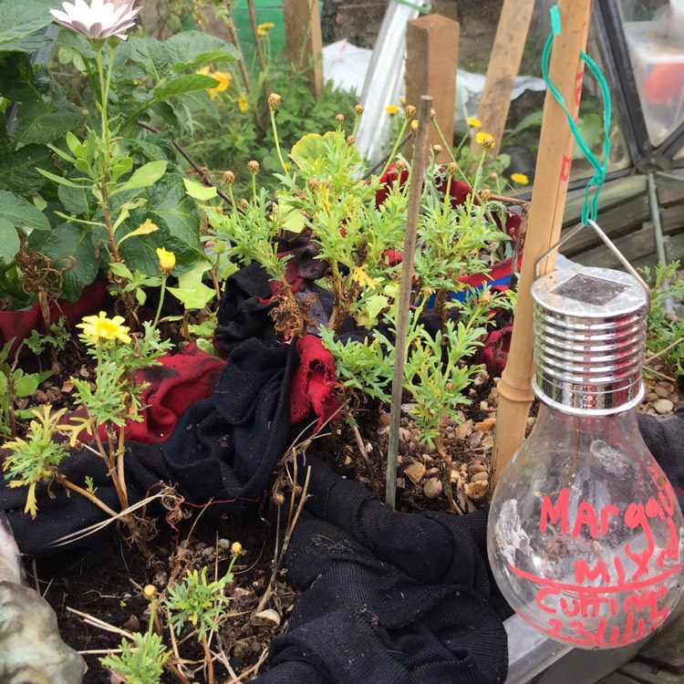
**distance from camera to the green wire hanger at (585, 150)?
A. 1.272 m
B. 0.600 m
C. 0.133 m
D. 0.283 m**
B. 0.600 m

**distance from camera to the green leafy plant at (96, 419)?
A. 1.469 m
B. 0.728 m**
B. 0.728 m

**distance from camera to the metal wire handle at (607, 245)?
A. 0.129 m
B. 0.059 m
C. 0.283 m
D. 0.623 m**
D. 0.623 m

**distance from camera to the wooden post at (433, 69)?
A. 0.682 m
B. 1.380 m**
B. 1.380 m

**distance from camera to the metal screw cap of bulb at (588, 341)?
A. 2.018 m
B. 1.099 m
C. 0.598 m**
C. 0.598 m

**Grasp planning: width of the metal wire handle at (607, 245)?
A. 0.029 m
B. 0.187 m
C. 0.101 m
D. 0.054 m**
D. 0.054 m

